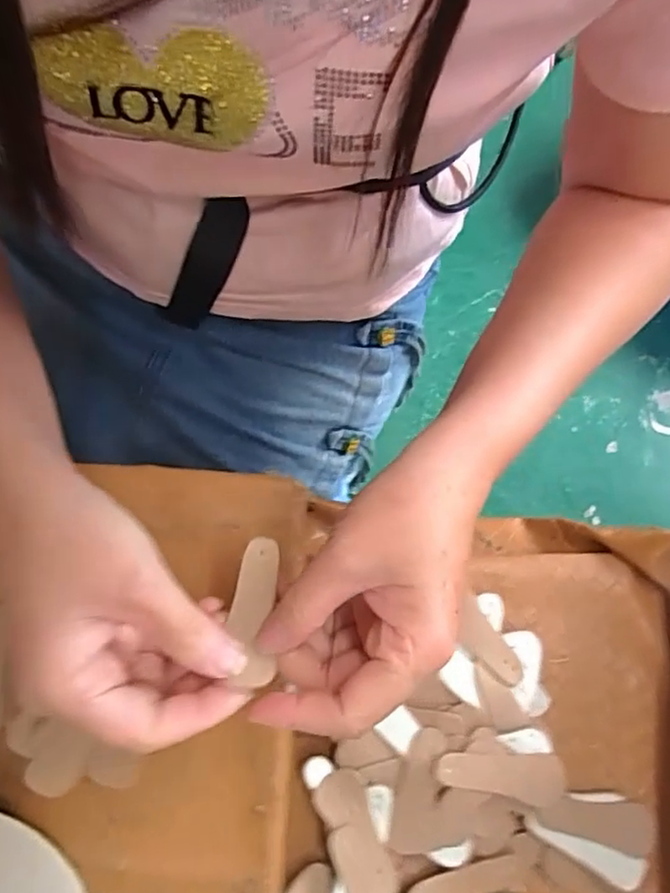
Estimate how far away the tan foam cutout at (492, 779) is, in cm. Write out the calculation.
Edges: (435, 773), (565, 782)
True size ≈ 6.2 cm
Apparent size = √((565 − 435)² + (782 − 773)²) = 130 px
Focal length ≈ 640 px
Depth = focal length × true size ÷ apparent size = 640 × 6.2 ÷ 130 = 30.5 cm
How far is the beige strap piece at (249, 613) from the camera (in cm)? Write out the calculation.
Edges: (255, 538), (249, 689)
True size ≈ 6.2 cm
Apparent size = √((255 − 249)² + (689 − 538)²) = 151 px
Depth = focal length × true size ÷ apparent size = 640 × 6.2 ÷ 151 = 26.3 cm
